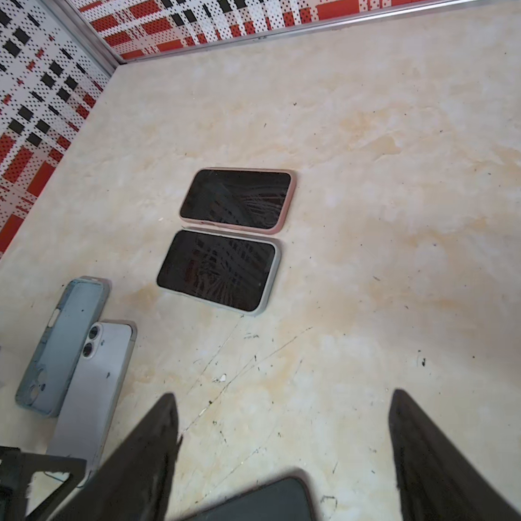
Which way should the pale grey case @ (94,391) be pushed to move it toward the nearest side edge of the photo, right or left?
Answer:
left
If the goal is to get the pale grey case @ (94,391) farther from the photo's vertical midline, should I tap its left or right side?
Answer:
right
